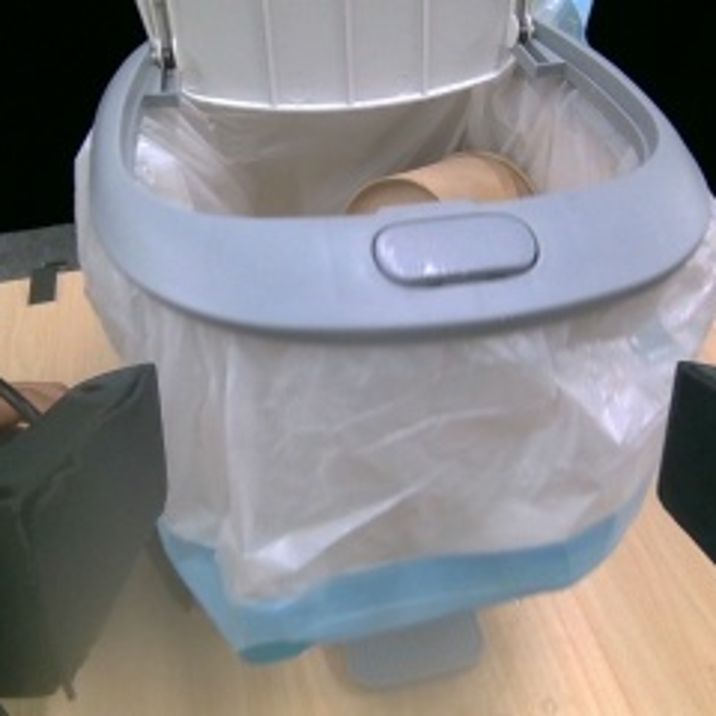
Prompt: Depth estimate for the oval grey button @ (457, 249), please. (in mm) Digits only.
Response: 157

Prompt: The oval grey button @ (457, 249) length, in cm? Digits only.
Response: 4.0

